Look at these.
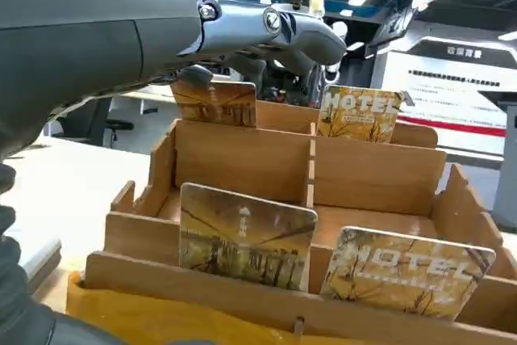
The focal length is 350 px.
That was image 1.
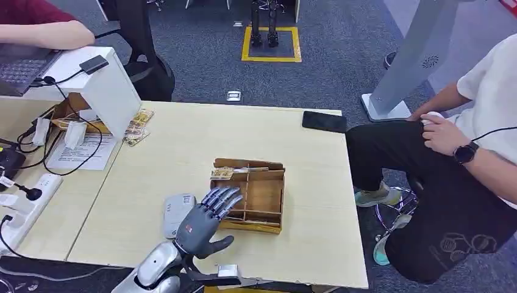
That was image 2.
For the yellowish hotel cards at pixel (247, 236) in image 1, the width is 51 millimetres.
